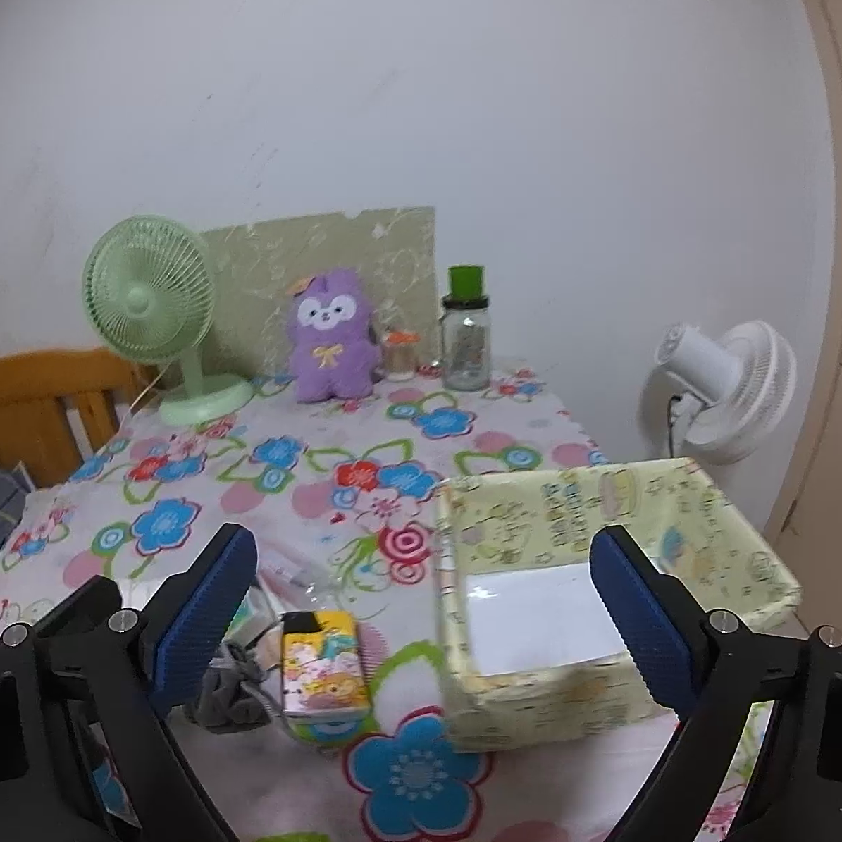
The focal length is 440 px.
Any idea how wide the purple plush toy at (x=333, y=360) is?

approx. 125 mm

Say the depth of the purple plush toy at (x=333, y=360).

approx. 635 mm

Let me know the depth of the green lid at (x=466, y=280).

approx. 605 mm

